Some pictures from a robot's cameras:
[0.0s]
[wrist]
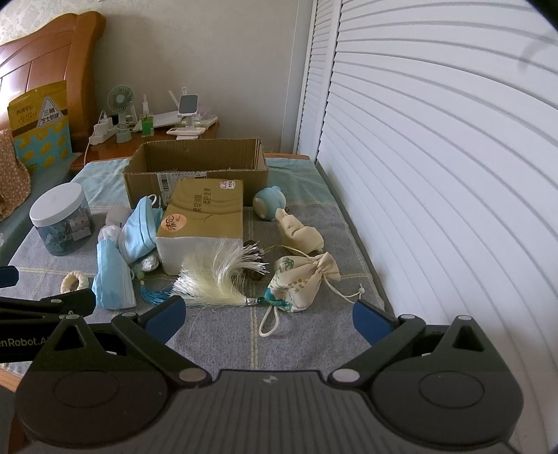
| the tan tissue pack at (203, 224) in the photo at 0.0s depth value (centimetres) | 27.7 |
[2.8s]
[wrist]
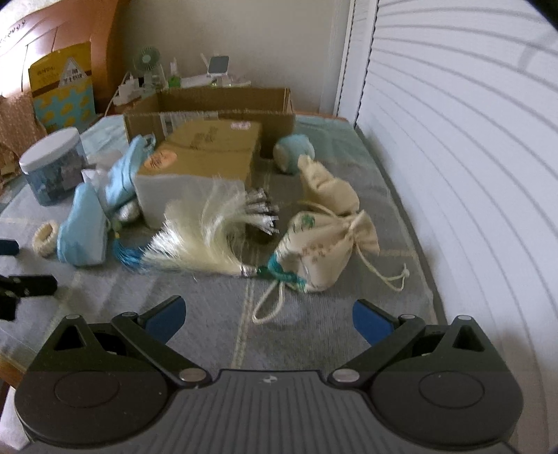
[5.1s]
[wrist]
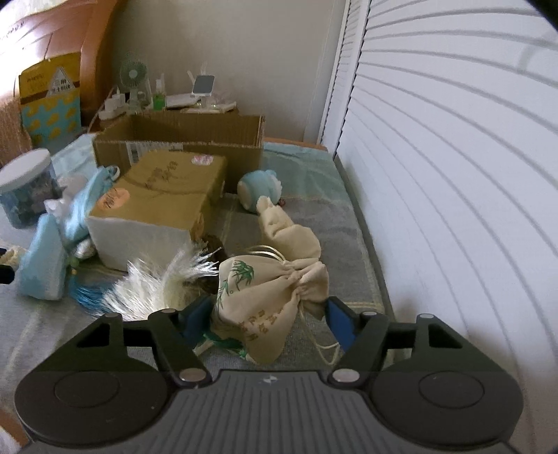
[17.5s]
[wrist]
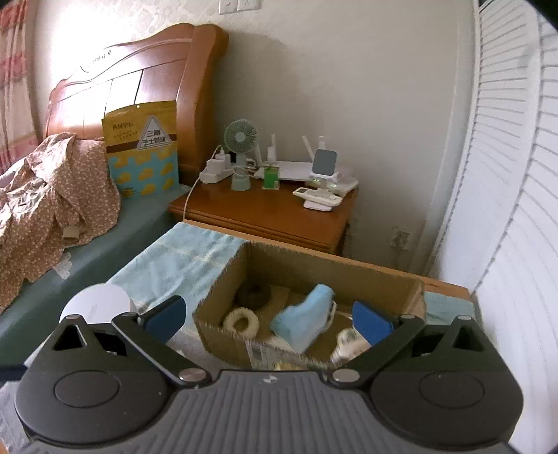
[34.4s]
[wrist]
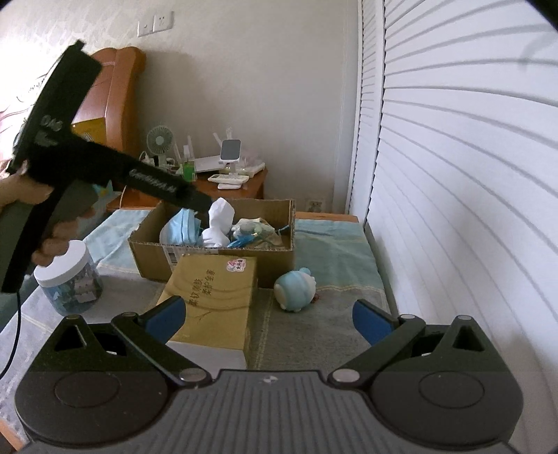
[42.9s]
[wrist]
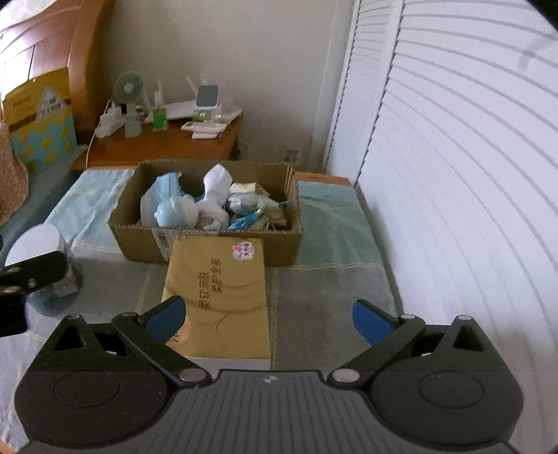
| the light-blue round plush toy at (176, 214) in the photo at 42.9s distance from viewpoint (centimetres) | 26.9 |
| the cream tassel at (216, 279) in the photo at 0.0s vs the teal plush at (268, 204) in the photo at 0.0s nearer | cream tassel |
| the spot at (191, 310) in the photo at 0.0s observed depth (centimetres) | 26.0 |
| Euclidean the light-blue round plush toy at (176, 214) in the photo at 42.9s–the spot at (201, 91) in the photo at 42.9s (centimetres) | 57.2 |
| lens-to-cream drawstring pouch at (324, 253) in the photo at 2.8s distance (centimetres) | 16.8 |
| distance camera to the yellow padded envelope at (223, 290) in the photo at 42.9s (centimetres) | 22.3 |
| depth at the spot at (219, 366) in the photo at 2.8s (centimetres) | 14.6 |
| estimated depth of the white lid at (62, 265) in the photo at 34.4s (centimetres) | 27.0 |
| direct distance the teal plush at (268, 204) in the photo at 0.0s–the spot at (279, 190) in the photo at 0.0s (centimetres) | 3.2 |
